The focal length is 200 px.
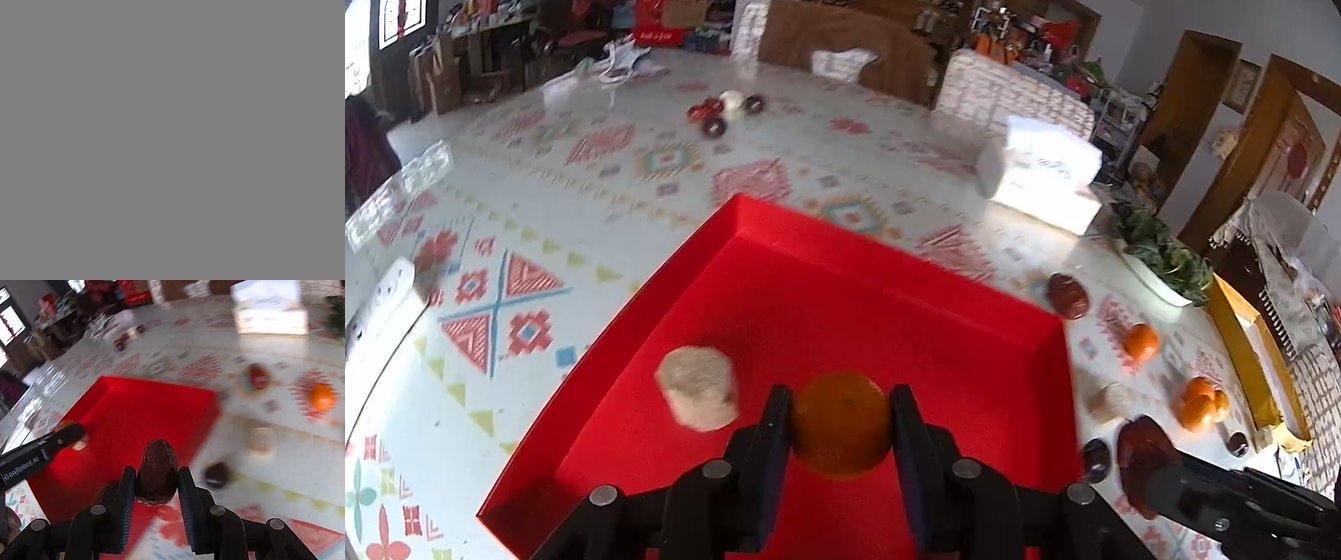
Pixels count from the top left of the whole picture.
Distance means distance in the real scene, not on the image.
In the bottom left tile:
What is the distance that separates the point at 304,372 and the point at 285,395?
0.206 ft

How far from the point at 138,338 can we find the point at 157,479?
0.488 metres

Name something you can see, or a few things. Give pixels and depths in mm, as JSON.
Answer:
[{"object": "dark round fruit", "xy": [216, 475], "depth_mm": 176}, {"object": "red tray", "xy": [141, 404], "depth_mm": 309}, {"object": "dark brown wrinkled fruit", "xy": [157, 475], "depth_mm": 114}, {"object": "reddish fruit", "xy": [258, 377], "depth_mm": 233}]

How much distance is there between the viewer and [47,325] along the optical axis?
337.1 centimetres

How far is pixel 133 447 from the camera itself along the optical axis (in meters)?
0.257

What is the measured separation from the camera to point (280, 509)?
151mm

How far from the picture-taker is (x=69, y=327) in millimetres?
3395

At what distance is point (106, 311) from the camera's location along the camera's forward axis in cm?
292.0

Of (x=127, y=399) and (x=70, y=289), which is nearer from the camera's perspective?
(x=127, y=399)

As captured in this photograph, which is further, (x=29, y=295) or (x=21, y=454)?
(x=29, y=295)

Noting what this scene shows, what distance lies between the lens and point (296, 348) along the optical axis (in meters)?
0.282

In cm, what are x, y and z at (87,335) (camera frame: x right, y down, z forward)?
(-37.8, -38.7, 78.2)

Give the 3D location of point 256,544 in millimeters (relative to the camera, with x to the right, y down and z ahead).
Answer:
(36, 51, 66)

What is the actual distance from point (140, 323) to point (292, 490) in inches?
25.08

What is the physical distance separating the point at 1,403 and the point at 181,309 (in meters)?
1.114

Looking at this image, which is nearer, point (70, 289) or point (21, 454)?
point (21, 454)

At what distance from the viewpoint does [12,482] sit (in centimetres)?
10.4

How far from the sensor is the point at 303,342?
28.5cm
